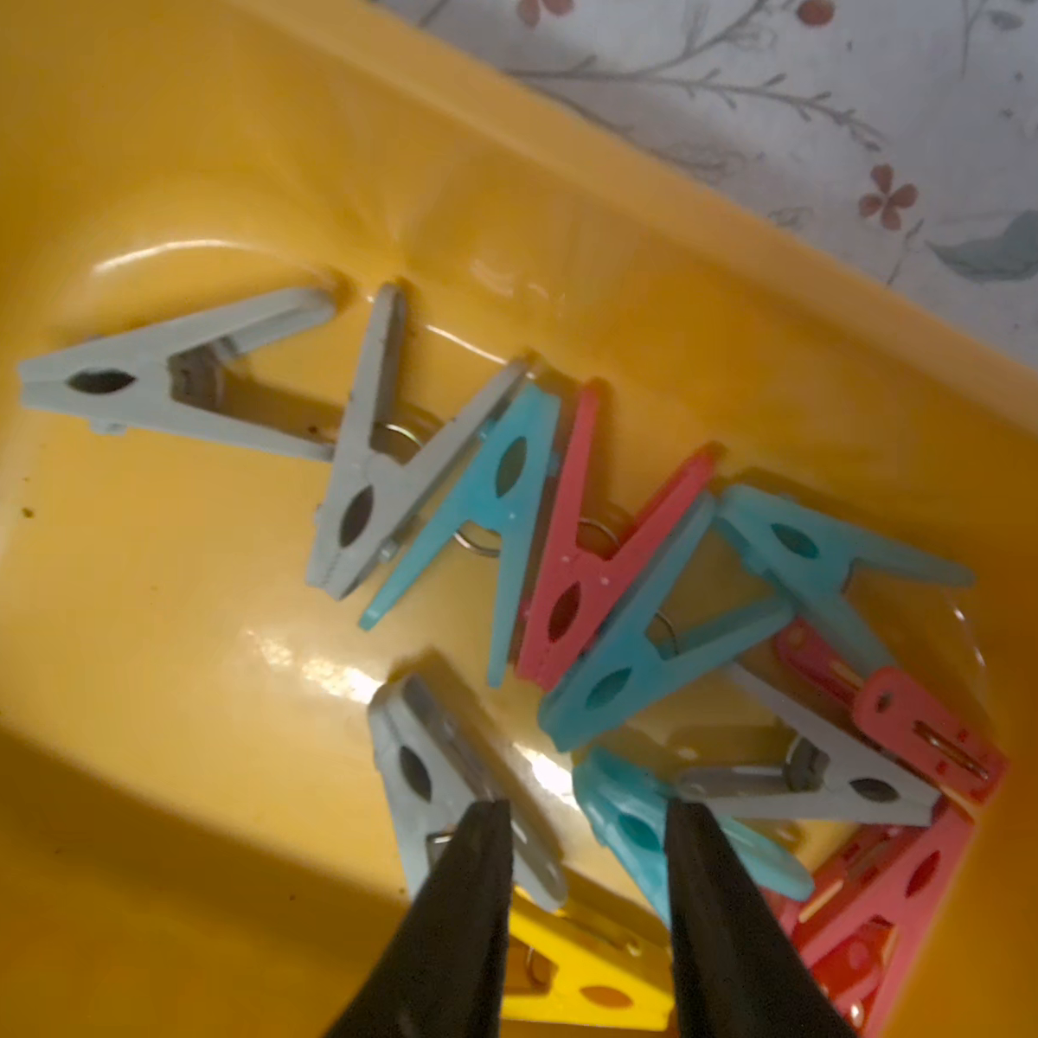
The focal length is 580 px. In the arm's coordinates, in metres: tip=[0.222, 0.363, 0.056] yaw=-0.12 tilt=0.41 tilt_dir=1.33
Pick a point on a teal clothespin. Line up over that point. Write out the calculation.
Teal clothespin: pixel (491, 499)
Where the gripper would land: (582, 754)
Error right in the picture ≈ -0.018 m
Error up in the picture ≈ 0.051 m
Picture right, in the arm's axes = (cos(yaw), sin(yaw)) = (cos(-0.12), sin(-0.12)) = (0.993, -0.120)
Picture up, in the arm's axes = (-sin(yaw), cos(yaw)) = (0.120, 0.993)
Move = error right * picture right + error up * picture up = -0.018 * (0.993, -0.120) + 0.051 * (0.120, 0.993) = (-0.012, 0.053) m
New position = tip + move = (0.222, 0.363) + (-0.012, 0.053) = (0.210, 0.416) m
Length of the move = sqrt((-0.012)^2 + 0.053^2) = 0.054 m
Lined up already (within 0.02 m)? 0.054 >= 0.02, so no
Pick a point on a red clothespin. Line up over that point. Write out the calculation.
Red clothespin: pixel (900, 715)
Where the gripper would land: (582, 754)
Error right in the picture ≈ 0.061 m
Error up in the picture ≈ 0.013 m
Picture right, in the arm's axes = (cos(yaw), sin(yaw)) = (cos(-0.12), sin(-0.12)) = (0.993, -0.120)
Picture up, in the arm's axes = (-sin(yaw), cos(yaw)) = (0.120, 0.993)
Move = error right * picture right + error up * picture up = 0.061 * (0.993, -0.120) + 0.013 * (0.120, 0.993) = (0.062, 0.006) m
New position = tip + move = (0.222, 0.363) + (0.062, 0.006) = (0.284, 0.369) m
Length of the move = sqrt(0.062^2 + 0.006^2) = 0.062 m
Lined up already (within 0.02 m)? 0.062 >= 0.02, so no
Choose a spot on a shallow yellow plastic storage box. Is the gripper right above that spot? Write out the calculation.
Shallow yellow plastic storage box: pixel (76, 802)
Where the gripper would land: (582, 754)
Error right in the picture ≈ -0.108 m
Error up in the picture ≈ -0.010 m
Picture right, in the arm's axes = (cos(yaw), sin(yaw)) = (cos(-0.12), sin(-0.12)) = (0.993, -0.120)
Picture up, in the arm's axes = (-sin(yaw), cos(yaw)) = (0.120, 0.993)
Move = error right * picture right + error up * picture up = -0.108 * (0.993, -0.120) + (-0.010) * (0.120, 0.993) = (-0.108, 0.003) m
New position = tip + move = (0.222, 0.363) + (-0.108, 0.003) = (0.114, 0.366) m
Length of the move = sqrt((-0.108)^2 + 0.003^2) = 0.108 m
Lined up (within 0.02 m)? 0.108 >= 0.02, so no
